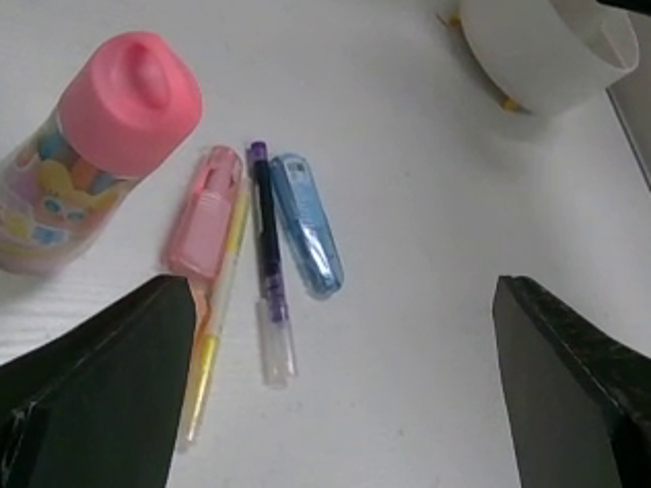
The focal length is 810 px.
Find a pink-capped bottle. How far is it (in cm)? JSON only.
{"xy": [130, 108], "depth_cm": 26.3}
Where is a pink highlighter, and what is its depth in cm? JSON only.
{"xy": [194, 252], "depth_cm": 39.1}
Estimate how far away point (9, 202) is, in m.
0.306
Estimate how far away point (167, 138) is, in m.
0.273
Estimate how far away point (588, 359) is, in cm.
9.8
